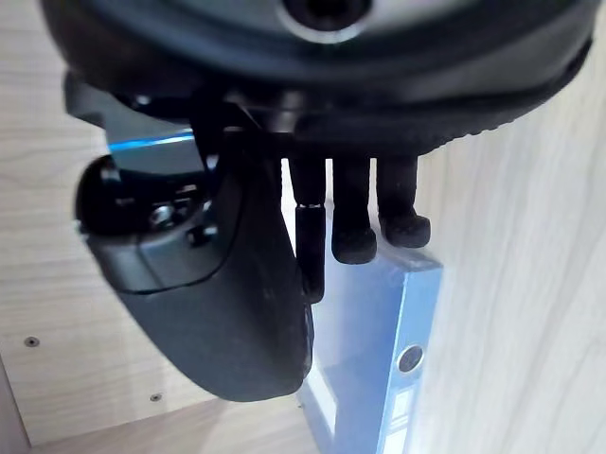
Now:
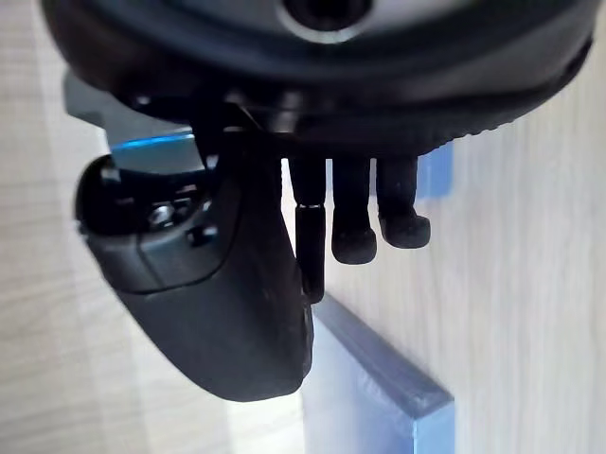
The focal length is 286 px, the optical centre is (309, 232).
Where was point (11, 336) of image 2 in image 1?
[28, 183]
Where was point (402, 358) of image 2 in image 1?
hidden
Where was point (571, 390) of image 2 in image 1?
[557, 238]
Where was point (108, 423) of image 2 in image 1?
hidden
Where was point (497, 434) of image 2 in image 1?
[476, 294]
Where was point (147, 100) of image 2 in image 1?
on the gripper
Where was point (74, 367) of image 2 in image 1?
hidden
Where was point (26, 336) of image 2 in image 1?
[43, 186]
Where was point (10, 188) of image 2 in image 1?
[32, 30]
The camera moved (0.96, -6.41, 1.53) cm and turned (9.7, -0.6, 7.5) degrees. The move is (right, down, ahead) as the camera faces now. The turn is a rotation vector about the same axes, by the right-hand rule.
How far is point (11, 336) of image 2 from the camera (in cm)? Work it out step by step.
In image 1: (28, 183)
Lens distortion: too large to triangulate
Estimated depth ≈ 26.9 cm
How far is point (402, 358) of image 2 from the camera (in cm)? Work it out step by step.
In image 1: hidden, so can't triangulate
Estimated depth ≈ 24.7 cm
